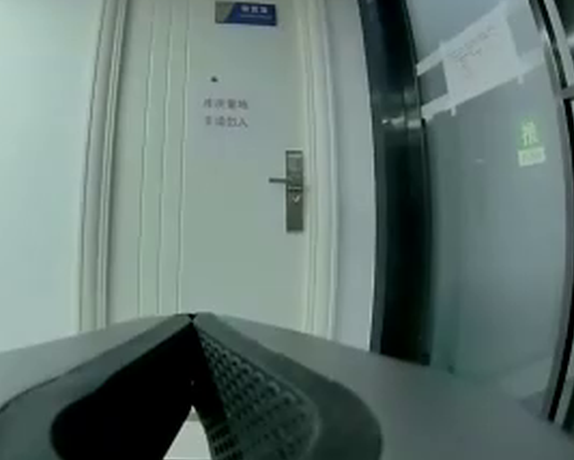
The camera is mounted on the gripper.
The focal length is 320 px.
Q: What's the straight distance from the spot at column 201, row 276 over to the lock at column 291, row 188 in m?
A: 0.51m
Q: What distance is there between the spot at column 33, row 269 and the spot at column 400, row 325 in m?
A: 1.53m
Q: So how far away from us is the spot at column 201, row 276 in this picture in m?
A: 1.28m
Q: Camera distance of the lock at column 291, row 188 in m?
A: 1.35m
